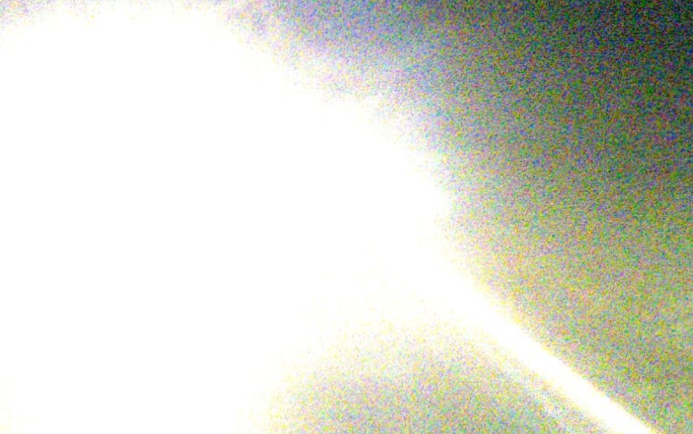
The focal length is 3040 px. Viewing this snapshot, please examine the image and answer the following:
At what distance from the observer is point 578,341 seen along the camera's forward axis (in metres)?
23.2

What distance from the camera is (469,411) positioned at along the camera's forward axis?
1810cm

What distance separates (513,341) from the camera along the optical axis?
2546cm

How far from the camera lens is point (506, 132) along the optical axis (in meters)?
70.6

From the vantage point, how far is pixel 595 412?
18.0 meters
